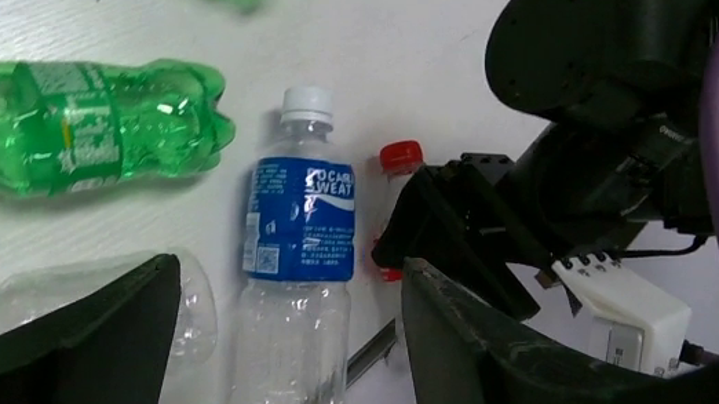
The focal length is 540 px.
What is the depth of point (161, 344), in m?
0.134
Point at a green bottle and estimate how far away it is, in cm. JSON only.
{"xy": [70, 127], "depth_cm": 23.1}
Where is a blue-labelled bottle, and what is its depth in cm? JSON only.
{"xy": [302, 286], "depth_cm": 31.5}
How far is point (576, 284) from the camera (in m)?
0.278
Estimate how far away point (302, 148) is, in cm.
32.3
